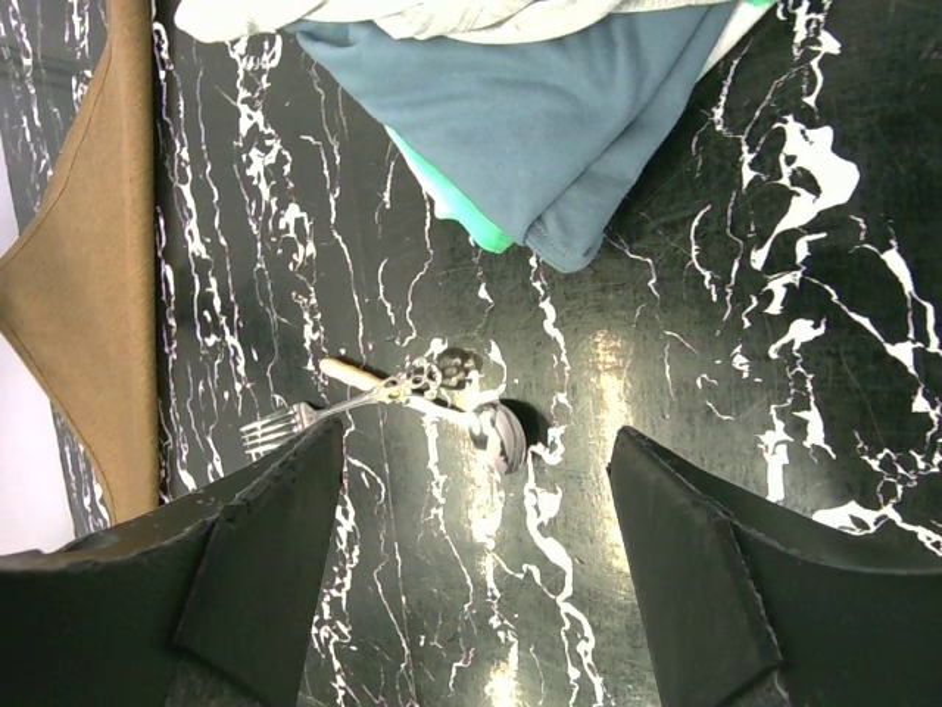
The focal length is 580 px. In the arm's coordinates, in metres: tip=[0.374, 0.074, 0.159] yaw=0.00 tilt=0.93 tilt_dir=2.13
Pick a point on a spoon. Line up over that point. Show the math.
Spoon: at (495, 430)
Going straight down, the gripper lands at: (656, 369)
Offset right in the image ~ -0.077 m
Offset up in the image ~ -0.035 m
Image right, in the arm's axes = (cos(yaw), sin(yaw)) = (cos(0.00), sin(0.00)) = (1.000, 0.000)
Image up, in the arm's axes = (-sin(yaw), cos(yaw)) = (0.000, 1.000)
Move = offset right * image right + offset up * image up = -0.077 * (1.000, 0.000) + (-0.035) * (0.000, 1.000) = (-0.077, -0.035) m
Target = tip + move = (0.374, 0.074) + (-0.077, -0.035) = (0.297, 0.039) m
Distance to move = sqrt((-0.077)**2 + (-0.035)**2) = 0.085 m
Lined up before moving (within 0.02 m)? 0.085 >= 0.02, so no
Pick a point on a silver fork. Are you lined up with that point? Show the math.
Silver fork: at (262, 435)
Going straight down, the gripper lands at: (656, 369)
Offset right in the image ~ -0.302 m
Offset up in the image ~ -0.072 m
Image right, in the arm's axes = (cos(yaw), sin(yaw)) = (cos(0.00), sin(0.00)) = (1.000, 0.000)
Image up, in the arm's axes = (-sin(yaw), cos(yaw)) = (0.000, 1.000)
Move = offset right * image right + offset up * image up = -0.302 * (1.000, 0.000) + (-0.072) * (0.000, 1.000) = (-0.302, -0.072) m
Target = tip + move = (0.374, 0.074) + (-0.302, -0.072) = (0.072, 0.002) m
Distance to move = sqrt((-0.302)**2 + (-0.072)**2) = 0.310 m
Lined up (within 0.02 m)? 0.310 >= 0.02, so no
